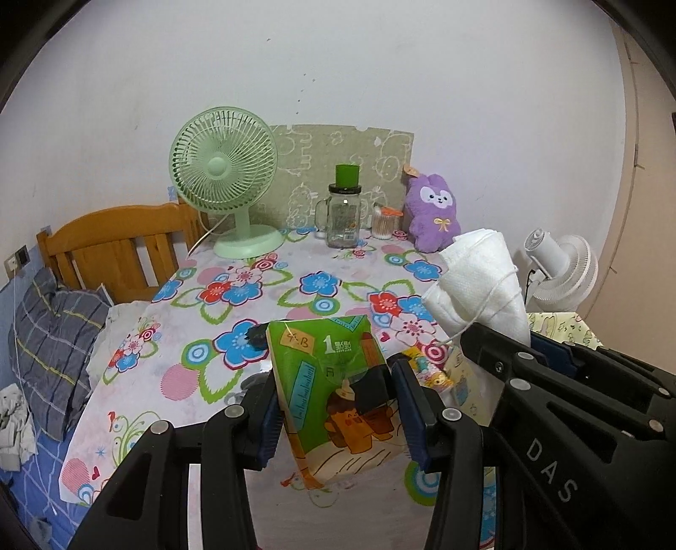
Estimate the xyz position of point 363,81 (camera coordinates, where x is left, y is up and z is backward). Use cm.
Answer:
(-5.6, 52.9, -48.0)

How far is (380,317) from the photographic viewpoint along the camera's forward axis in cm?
38.8

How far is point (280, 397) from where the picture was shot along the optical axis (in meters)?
0.09

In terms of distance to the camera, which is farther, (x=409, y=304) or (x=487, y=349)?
(x=409, y=304)

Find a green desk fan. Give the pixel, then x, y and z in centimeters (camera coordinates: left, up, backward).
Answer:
(224,178), at (20.6, 20.8, -39.5)

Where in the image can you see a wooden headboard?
(114, 246)

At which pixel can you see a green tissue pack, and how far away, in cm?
(334, 389), 9.8 cm

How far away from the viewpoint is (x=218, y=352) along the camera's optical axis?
12.27 inches

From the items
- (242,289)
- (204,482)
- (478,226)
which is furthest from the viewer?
(478,226)

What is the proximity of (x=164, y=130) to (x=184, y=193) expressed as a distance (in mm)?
316

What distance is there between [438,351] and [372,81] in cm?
62.9

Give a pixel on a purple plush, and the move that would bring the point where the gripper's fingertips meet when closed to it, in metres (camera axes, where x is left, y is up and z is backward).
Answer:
[435,210], offset (-0.226, 0.239, -0.438)

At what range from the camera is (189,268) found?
1.619ft

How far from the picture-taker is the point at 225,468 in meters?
0.05

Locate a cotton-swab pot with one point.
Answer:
[382, 222]

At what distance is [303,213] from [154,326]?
0.48m

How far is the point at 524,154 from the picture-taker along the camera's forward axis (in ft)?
1.90

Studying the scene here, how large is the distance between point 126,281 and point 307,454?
38.35 inches

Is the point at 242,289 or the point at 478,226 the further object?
the point at 478,226

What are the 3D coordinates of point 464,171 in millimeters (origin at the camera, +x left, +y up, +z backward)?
(-353, 353, -623)

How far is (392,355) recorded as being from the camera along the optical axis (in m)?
0.30

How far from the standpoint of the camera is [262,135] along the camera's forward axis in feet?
1.24
